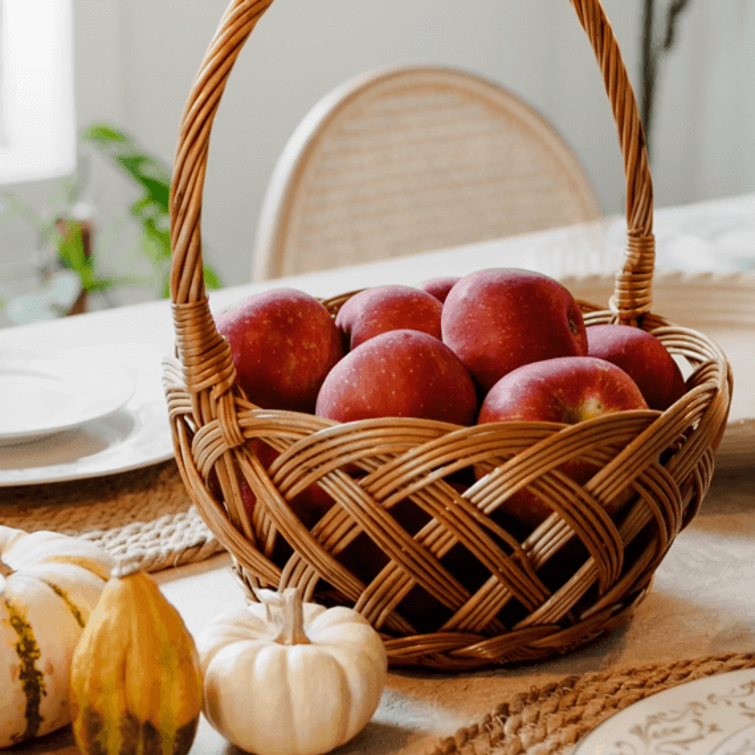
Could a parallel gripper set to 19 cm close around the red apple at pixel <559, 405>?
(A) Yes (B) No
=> (A) Yes
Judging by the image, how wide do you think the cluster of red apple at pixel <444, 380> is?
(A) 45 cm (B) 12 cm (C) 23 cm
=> (C) 23 cm
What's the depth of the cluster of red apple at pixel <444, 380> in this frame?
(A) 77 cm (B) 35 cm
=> (A) 77 cm
